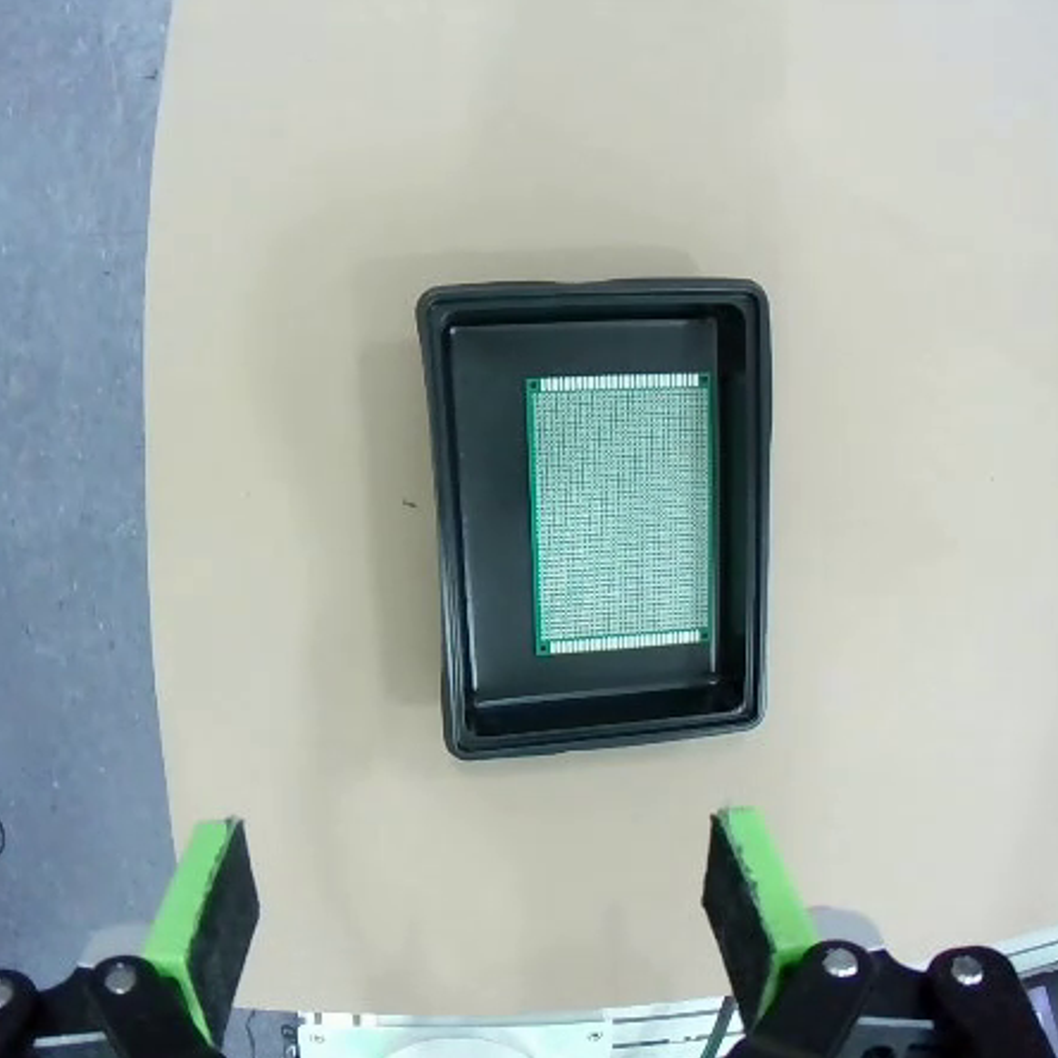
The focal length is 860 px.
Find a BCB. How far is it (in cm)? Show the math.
Pixel: (620, 518)
Edge pixels: (617, 376), (629, 650)
Span in pixels = sqrt((629 - 617)**2 + (650 - 376)**2) = 274 px
Real span ~ 11.9 cm
Distance from the camera = focal length * real span / span in pixels = 860 * 11.9 / 274 = 37.4 cm
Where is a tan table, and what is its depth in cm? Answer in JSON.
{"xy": [956, 272], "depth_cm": 34.9}
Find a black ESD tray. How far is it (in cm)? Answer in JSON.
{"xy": [489, 534], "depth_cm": 35.8}
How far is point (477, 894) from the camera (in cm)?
40.2
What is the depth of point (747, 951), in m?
0.110
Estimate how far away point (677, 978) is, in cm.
42.7
